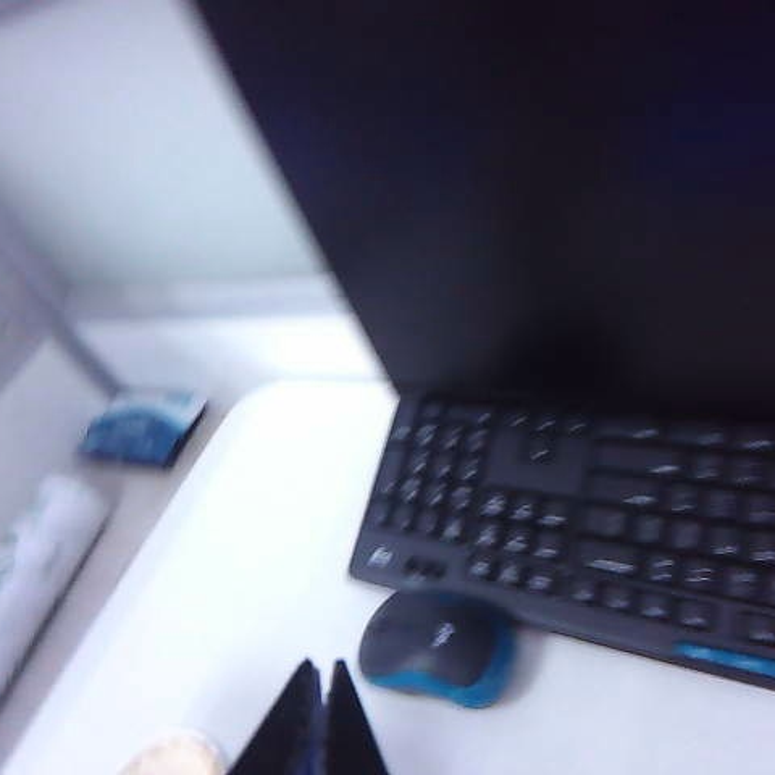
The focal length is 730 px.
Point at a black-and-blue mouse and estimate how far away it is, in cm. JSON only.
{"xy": [438, 645], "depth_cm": 40.6}
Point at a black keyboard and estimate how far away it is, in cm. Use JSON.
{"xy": [648, 519], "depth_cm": 40.1}
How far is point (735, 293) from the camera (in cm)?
31.7
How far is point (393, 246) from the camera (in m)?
0.373
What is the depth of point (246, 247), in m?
0.587
